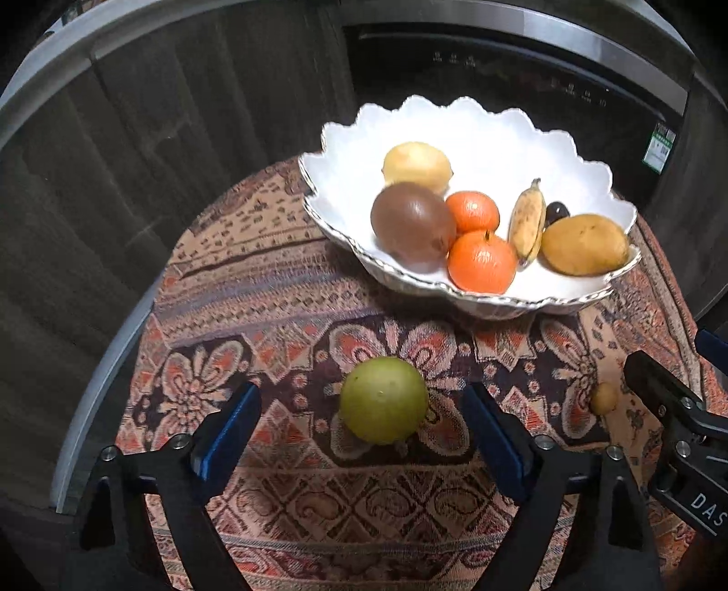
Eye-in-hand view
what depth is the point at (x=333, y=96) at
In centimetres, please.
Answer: 43.8 centimetres
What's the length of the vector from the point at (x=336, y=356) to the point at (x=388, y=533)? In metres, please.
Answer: 0.117 metres
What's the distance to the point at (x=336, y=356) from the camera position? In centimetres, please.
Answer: 17.9 centimetres
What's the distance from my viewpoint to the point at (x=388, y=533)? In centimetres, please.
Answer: 11.8 centimetres
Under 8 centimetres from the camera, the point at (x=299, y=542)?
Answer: nope
